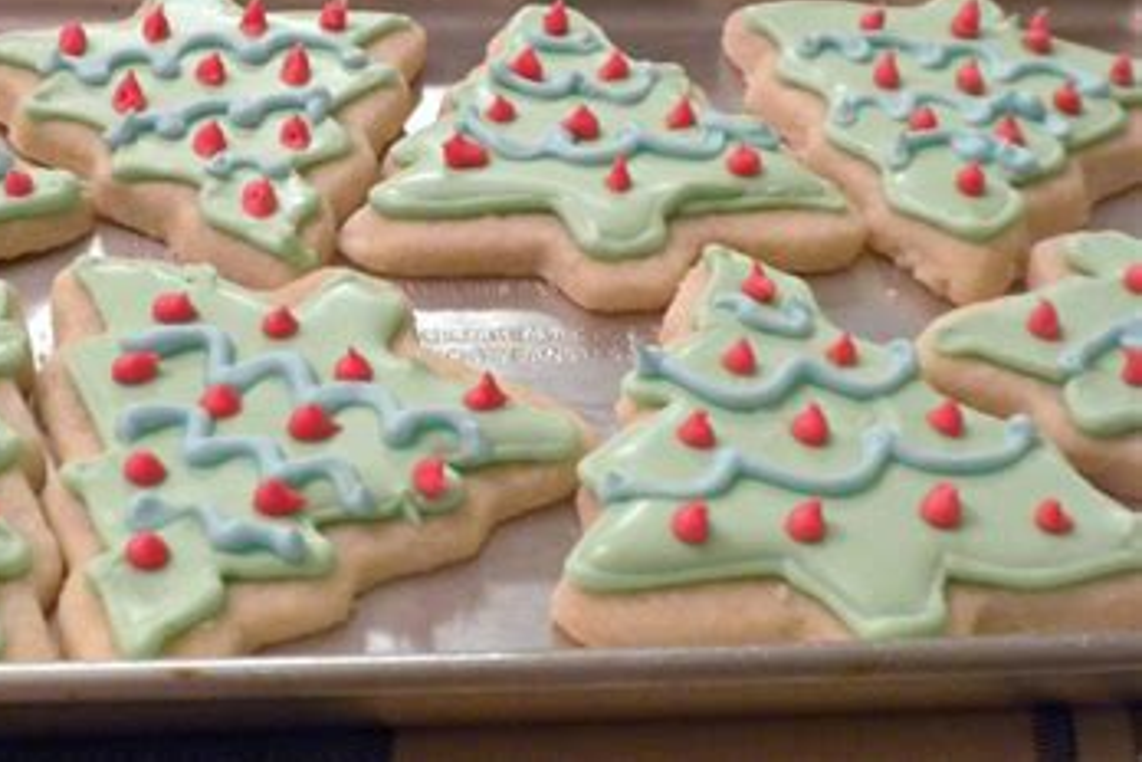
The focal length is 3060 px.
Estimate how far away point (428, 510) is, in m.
0.474
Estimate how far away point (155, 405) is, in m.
0.485
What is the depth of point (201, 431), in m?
0.481
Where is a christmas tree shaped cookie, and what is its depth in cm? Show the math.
Location: (264, 458)
Opposite edges: (67, 464), (579, 438)
Apparent size = √((579 - 67)² + (464 - 438)²) = 513 px
Real size ≈ 8.0 cm
Depth = focal length · real size / apparent size = 3060 · 8.0 / 513 = 47.7 cm
